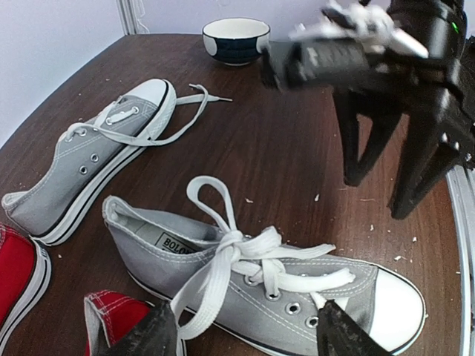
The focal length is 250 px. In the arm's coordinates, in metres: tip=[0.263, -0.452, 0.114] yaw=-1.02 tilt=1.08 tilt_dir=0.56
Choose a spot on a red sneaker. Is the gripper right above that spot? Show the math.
Red sneaker: at (32, 267)
Where the gripper would land: (247, 327)
Error right in the picture ≈ -0.198 m
Error up in the picture ≈ 0.024 m
Picture right, in the arm's axes = (cos(yaw), sin(yaw)) = (cos(-1.02), sin(-1.02)) = (0.523, -0.852)
Picture up, in the arm's axes = (-sin(yaw), cos(yaw)) = (0.852, 0.523)
Move = error right × picture right + error up × picture up = -0.198 × (0.523, -0.852) + 0.024 × (0.852, 0.523) = (-0.083, 0.181) m
Goal = tip + move = (0.263, -0.452) + (-0.083, 0.181) = (0.180, -0.271) m
Length of the move = √((-0.083)² + 0.181²) = 0.199 m
Lined up (within 0.02 m)? 0.199 ≥ 0.02, so no
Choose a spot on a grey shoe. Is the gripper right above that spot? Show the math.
Grey shoe: at (263, 288)
Where the gripper would land: (247, 327)
Error right in the picture ≈ 0.009 m
Error up in the picture ≈ 0.023 m
Picture right, in the arm's axes = (cos(yaw), sin(yaw)) = (cos(-1.02), sin(-1.02)) = (0.523, -0.852)
Picture up, in the arm's axes = (-sin(yaw), cos(yaw)) = (0.852, 0.523)
Move = error right × picture right + error up × picture up = 0.009 × (0.523, -0.852) + 0.023 × (0.852, 0.523) = (0.024, 0.004) m
Goal = tip + move = (0.263, -0.452) + (0.024, 0.004) = (0.287, -0.448) m
Length of the move = √(0.024² + 0.004²) = 0.024 m
Lined up (within 0.02 m)? 0.024 ≥ 0.02, so no
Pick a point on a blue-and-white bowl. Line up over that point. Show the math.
Blue-and-white bowl: at (234, 41)
Where the gripper would land: (247, 327)
Error right in the picture ≈ -0.018 m
Error up in the picture ≈ 0.360 m
Picture right, in the arm's axes = (cos(yaw), sin(yaw)) = (cos(-1.02), sin(-1.02)) = (0.523, -0.852)
Picture up, in the arm's axes = (-sin(yaw), cos(yaw)) = (0.852, 0.523)
Move = error right × picture right + error up × picture up = -0.018 × (0.523, -0.852) + 0.360 × (0.852, 0.523) = (0.297, 0.204) m
Goal = tip + move = (0.263, -0.452) + (0.297, 0.204) = (0.560, -0.248) m
Length of the move = √(0.297² + 0.204²) = 0.360 m
Lined up to begin with (within 0.02 m)? 0.360 ≥ 0.02, so no
